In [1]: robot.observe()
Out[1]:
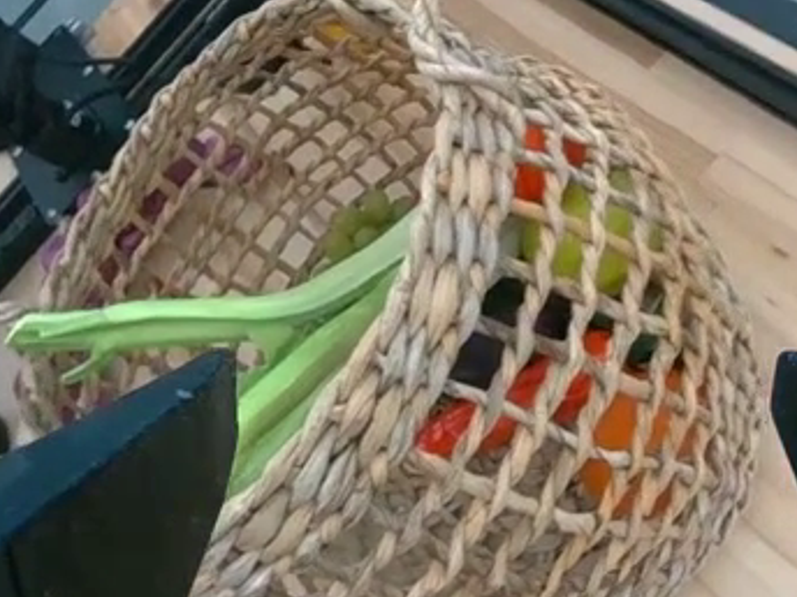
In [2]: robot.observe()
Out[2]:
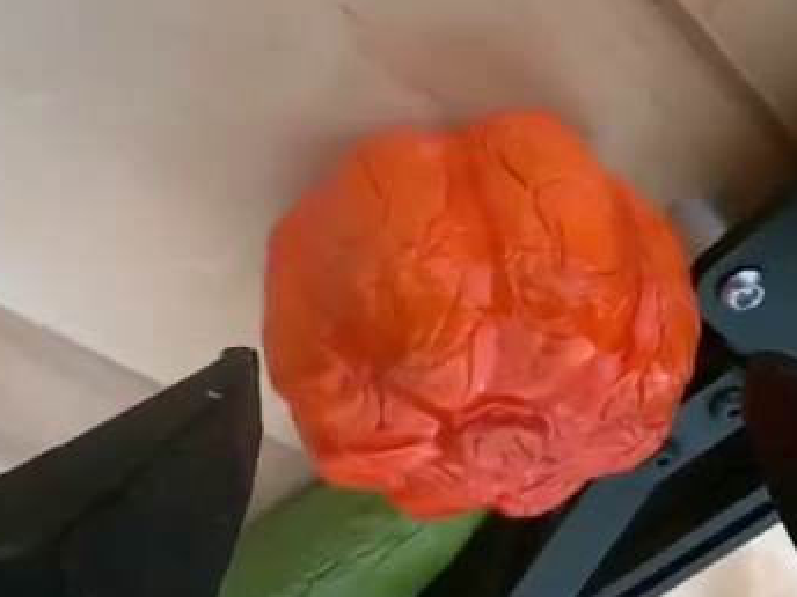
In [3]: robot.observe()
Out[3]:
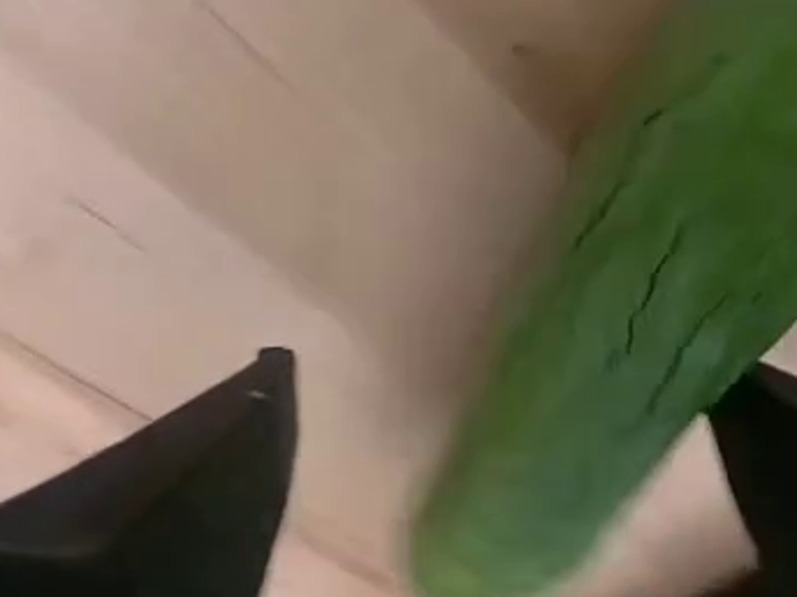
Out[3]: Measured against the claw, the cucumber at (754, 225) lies right.
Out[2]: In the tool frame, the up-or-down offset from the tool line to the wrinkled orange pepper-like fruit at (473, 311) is 8 mm up.
